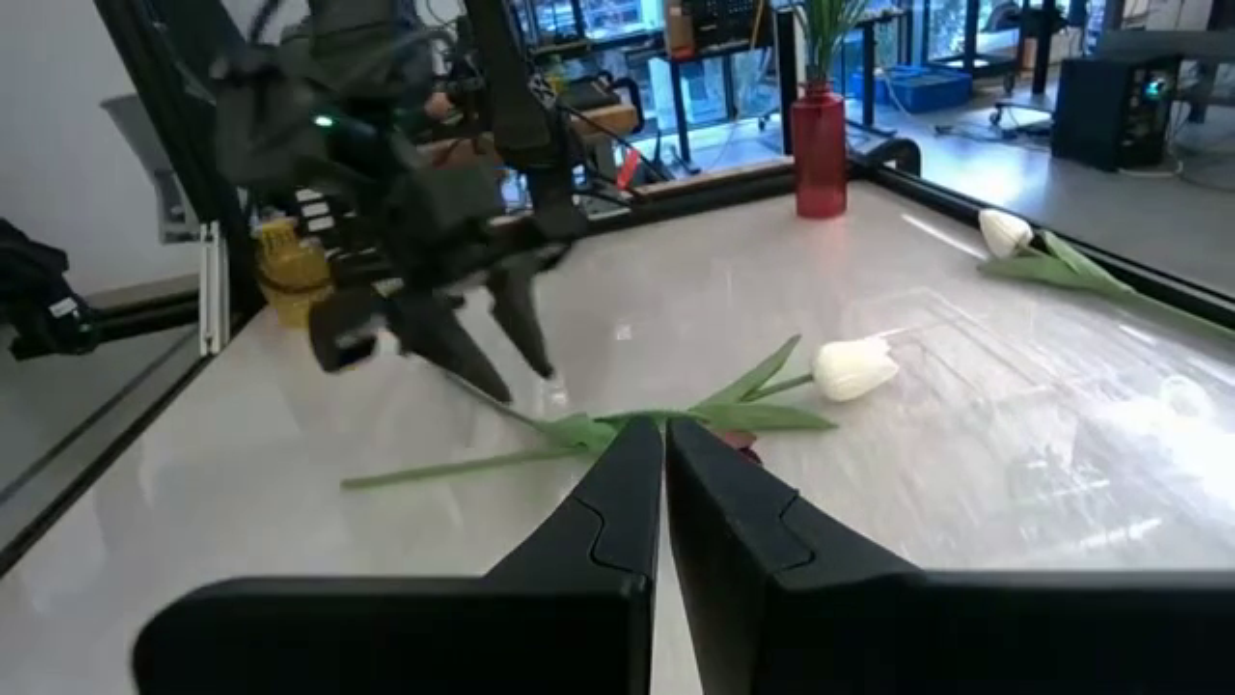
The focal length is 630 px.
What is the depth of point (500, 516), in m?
0.331
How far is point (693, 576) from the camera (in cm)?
8.5
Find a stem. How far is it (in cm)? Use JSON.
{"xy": [803, 379], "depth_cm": 38.5}
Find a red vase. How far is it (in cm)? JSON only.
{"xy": [817, 116], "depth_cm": 61.0}
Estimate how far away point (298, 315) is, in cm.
63.7
